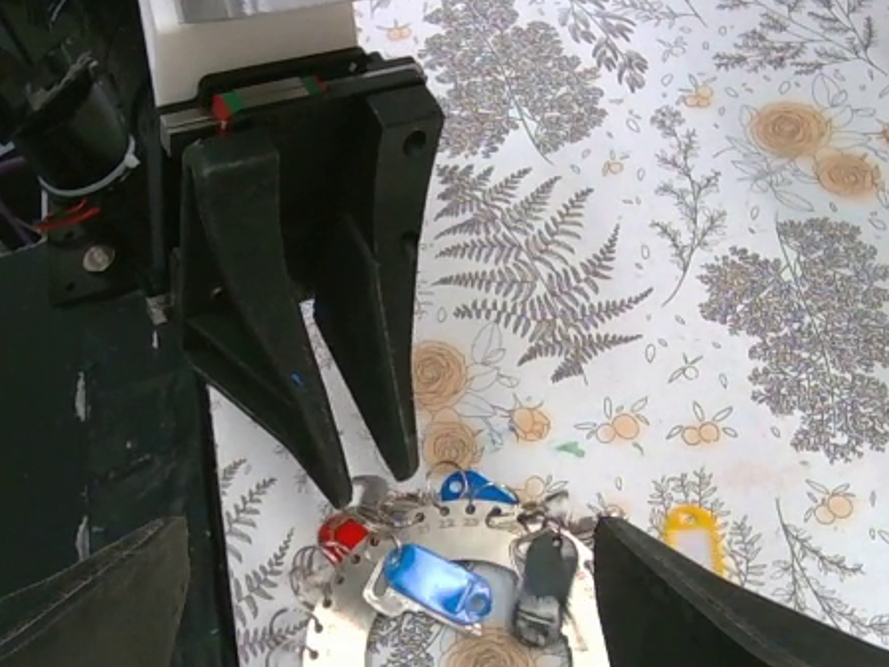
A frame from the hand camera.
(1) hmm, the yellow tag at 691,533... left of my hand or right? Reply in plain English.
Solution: The lateral correction needed for the yellow tag at 691,533 is to the right.
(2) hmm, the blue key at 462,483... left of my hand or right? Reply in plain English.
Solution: The lateral correction needed for the blue key at 462,483 is to the right.
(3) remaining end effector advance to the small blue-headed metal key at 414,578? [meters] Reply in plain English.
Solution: Projected onto the approach axis, the distance from the fingertips to the small blue-headed metal key at 414,578 comes to 0.088 m.
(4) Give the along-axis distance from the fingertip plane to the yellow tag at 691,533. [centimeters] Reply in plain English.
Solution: The approach depth from the fingertips to the yellow tag at 691,533 is about 10.3 cm.
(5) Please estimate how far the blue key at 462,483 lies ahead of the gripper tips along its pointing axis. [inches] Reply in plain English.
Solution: The blue key at 462,483 lies ahead of the gripper tips, along the gripper axis, by 5.3 in.
